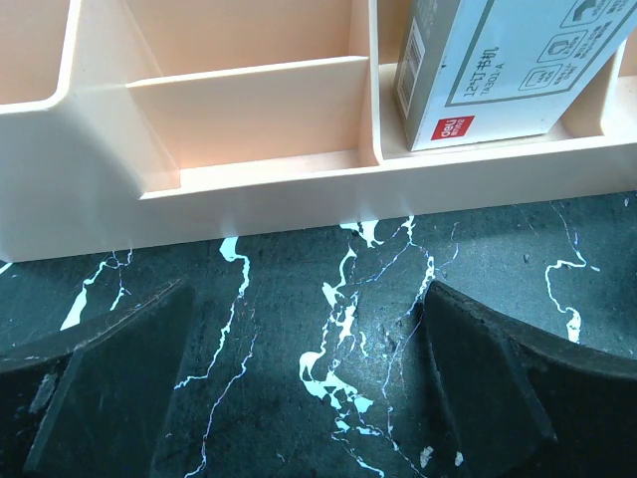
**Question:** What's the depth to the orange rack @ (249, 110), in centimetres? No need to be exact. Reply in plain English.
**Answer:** The orange rack @ (249, 110) has a depth from the camera of 14cm.

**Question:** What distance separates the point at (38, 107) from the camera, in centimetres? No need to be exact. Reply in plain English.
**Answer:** The range from the camera to the point at (38, 107) is 9cm.

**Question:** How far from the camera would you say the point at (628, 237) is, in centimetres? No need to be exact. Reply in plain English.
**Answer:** The point at (628, 237) appears at a camera distance of 16cm.

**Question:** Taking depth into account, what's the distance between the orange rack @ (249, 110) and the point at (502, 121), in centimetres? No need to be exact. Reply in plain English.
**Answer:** The segment joining the orange rack @ (249, 110) and the point at (502, 121) has a length of 9cm.

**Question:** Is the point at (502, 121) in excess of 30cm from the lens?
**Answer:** No.

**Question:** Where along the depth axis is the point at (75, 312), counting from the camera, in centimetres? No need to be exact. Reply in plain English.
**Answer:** In this image, the depth of the point at (75, 312) is roughly 16cm.

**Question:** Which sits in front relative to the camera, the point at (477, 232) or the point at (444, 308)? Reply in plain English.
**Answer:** Between the point at (477, 232) and the point at (444, 308), the one more in the foreground is the point at (444, 308).

